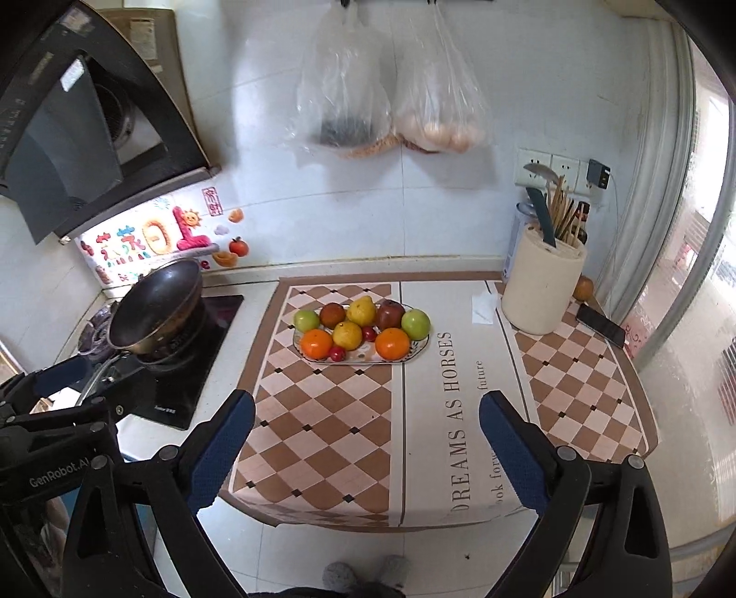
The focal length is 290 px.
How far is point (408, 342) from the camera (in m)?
0.522
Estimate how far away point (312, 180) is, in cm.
58.1
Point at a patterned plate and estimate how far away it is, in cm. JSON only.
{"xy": [366, 353], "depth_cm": 55.7}
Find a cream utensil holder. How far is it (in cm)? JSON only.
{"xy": [545, 273], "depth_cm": 45.3}
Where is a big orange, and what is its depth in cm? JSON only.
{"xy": [392, 343], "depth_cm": 51.2}
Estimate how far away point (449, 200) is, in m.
0.600
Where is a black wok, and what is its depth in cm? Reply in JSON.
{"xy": [154, 310], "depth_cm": 62.4}
